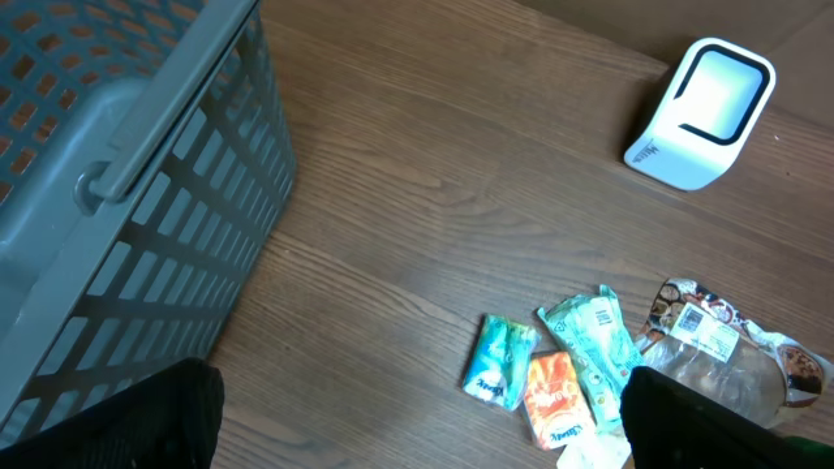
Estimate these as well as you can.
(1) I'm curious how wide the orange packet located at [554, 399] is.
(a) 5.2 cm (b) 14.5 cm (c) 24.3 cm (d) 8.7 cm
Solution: (a) 5.2 cm
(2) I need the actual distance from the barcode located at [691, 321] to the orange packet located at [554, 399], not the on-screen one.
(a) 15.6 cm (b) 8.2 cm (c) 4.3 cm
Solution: (a) 15.6 cm
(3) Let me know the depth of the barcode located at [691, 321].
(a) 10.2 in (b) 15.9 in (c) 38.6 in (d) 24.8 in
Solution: (b) 15.9 in
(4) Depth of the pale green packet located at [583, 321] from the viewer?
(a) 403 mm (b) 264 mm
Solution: (a) 403 mm
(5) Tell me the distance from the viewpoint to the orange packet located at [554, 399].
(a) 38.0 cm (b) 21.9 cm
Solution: (a) 38.0 cm
